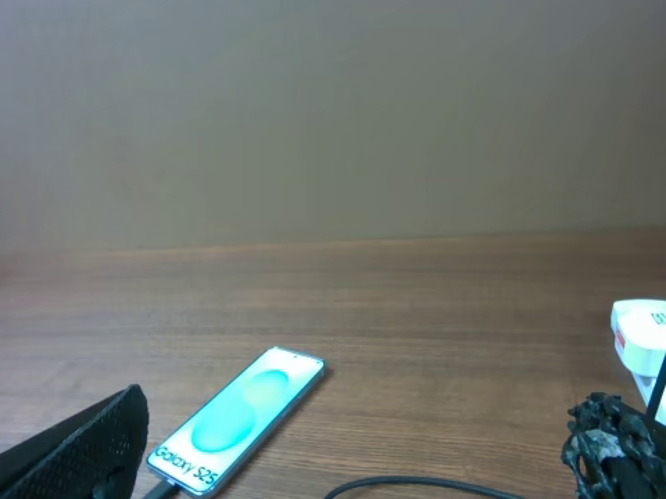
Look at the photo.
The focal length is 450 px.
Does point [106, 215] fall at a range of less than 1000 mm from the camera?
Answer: yes
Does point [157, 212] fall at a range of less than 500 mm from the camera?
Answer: no
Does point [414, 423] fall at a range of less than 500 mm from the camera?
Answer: yes
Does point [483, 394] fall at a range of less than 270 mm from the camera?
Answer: no
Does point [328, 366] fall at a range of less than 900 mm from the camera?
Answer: yes
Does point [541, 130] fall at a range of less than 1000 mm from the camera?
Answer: yes
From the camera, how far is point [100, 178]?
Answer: 721 mm
